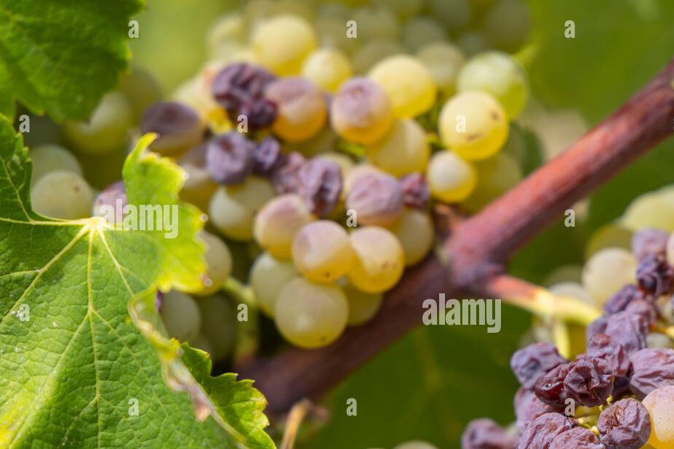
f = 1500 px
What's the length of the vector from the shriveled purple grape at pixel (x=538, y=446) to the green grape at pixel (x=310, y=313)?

6.5 cm

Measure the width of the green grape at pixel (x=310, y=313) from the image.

1.3 cm

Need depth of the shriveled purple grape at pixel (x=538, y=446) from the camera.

27.3 cm

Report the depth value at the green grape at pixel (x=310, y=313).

31.3 cm

